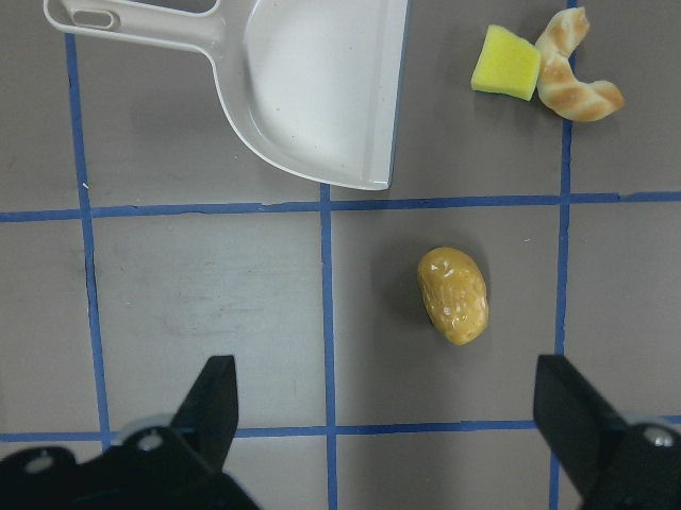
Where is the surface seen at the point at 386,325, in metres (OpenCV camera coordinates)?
(0.043, 0.074, 0.504)

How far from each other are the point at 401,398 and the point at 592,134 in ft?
1.09

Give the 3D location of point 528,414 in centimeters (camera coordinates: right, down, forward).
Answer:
(18.9, 16.6, 50.7)

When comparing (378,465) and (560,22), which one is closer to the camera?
(560,22)

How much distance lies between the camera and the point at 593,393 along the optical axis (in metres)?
0.11

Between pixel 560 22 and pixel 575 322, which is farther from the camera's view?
pixel 575 322

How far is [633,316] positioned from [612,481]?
485 mm

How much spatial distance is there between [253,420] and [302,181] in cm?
25.2

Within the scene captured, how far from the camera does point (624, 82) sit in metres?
0.50

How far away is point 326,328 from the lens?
50.5 cm

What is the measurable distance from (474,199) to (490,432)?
0.24 m

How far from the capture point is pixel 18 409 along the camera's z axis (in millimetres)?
508

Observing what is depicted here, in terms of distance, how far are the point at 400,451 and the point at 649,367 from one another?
271 millimetres

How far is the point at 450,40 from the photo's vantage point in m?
0.49

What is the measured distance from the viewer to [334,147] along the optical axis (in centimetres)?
48.7

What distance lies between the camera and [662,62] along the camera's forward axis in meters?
0.50

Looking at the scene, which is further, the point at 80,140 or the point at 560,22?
the point at 80,140

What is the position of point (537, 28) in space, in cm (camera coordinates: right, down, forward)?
(19.4, -22.8, 49.5)

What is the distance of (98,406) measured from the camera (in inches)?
20.02

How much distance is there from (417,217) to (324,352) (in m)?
0.17

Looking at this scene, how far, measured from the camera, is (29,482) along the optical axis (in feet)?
0.29
